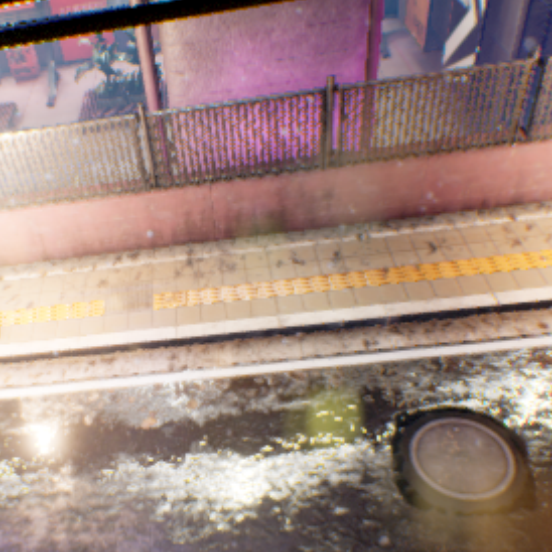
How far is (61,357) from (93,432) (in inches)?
55.0

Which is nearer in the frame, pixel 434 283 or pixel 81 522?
pixel 81 522

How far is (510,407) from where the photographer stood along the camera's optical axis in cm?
789

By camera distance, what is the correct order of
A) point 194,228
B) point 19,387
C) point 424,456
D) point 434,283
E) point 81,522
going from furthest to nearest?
point 194,228 > point 434,283 > point 19,387 > point 424,456 > point 81,522

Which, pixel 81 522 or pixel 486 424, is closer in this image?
pixel 81 522

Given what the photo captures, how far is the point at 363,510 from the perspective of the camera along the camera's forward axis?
6863 millimetres

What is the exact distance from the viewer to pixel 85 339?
337 inches

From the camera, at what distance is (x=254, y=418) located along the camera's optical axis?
7.79 m

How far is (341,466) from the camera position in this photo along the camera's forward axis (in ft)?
23.9

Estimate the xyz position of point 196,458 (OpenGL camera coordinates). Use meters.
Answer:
(-0.95, -2.15, -7.34)

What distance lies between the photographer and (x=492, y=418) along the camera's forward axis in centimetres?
778

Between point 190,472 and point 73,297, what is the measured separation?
3.47 meters

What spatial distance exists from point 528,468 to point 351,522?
1995mm

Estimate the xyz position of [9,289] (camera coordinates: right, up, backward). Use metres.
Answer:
(-4.13, -0.21, -9.42)

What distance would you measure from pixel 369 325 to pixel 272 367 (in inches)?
56.2

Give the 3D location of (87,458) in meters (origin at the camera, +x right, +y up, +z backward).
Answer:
(-2.27, -2.20, -7.33)

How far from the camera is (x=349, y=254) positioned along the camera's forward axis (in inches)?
384

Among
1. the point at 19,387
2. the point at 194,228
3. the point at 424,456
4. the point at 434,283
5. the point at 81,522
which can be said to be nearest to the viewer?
the point at 81,522

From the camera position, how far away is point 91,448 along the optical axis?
744 cm

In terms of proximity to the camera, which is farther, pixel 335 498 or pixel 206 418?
pixel 206 418

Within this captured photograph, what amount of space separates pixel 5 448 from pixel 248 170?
5.01 metres

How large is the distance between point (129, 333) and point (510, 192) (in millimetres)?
5891

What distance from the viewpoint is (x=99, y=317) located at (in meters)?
8.89
